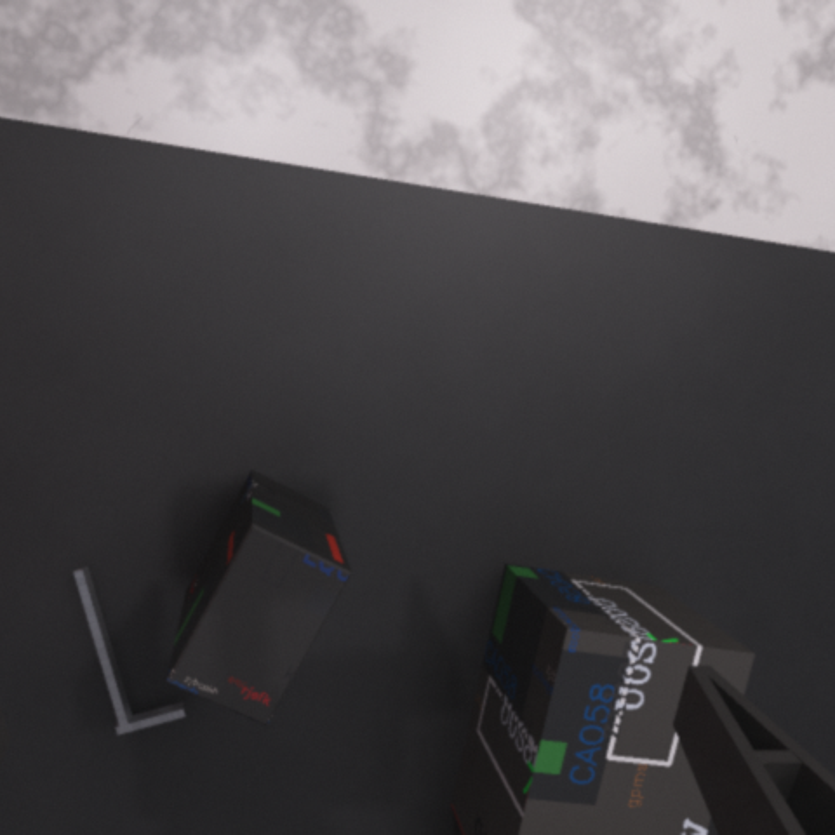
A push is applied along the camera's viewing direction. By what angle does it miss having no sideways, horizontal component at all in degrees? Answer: roughly 15 deg
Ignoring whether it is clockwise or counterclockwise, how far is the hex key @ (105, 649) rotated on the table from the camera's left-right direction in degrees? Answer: roughly 78 deg
